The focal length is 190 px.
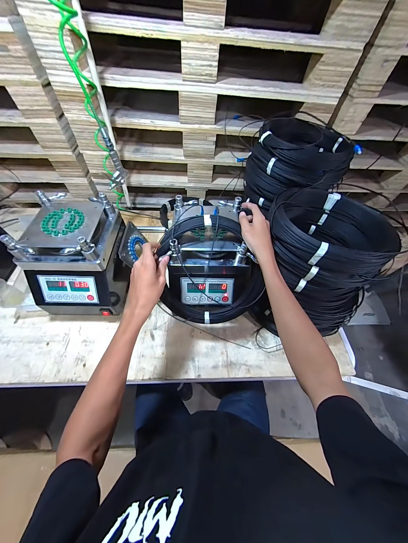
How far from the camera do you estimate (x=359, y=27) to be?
0.549 meters

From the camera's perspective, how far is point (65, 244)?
479 millimetres

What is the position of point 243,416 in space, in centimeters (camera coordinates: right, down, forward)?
(11.8, 43.0, 56.6)

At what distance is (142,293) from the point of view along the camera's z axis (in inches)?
15.12

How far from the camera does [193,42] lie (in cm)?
58.1

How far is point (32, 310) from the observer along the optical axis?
2.184 ft

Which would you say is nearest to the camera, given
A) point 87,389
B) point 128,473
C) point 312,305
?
point 128,473

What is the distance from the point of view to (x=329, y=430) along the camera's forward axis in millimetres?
263

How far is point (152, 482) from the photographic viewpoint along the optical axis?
250mm

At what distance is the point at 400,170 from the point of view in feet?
3.041

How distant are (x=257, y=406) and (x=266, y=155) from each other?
78.9cm

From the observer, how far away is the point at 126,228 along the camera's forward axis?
67.5 centimetres

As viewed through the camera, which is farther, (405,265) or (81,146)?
(405,265)

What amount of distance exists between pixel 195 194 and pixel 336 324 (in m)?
0.826

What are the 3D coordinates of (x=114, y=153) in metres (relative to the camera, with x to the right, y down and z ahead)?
(-0.301, -0.399, 0.646)

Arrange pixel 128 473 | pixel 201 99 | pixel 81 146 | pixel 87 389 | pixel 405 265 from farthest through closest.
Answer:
pixel 405 265 → pixel 81 146 → pixel 201 99 → pixel 87 389 → pixel 128 473

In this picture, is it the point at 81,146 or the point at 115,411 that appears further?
the point at 81,146

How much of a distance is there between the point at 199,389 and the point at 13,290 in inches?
43.30

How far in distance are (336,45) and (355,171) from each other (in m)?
0.555

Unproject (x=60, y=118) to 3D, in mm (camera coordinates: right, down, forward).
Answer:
(-567, -605, 751)

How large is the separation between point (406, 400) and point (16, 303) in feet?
7.064

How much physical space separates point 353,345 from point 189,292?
1.563 metres
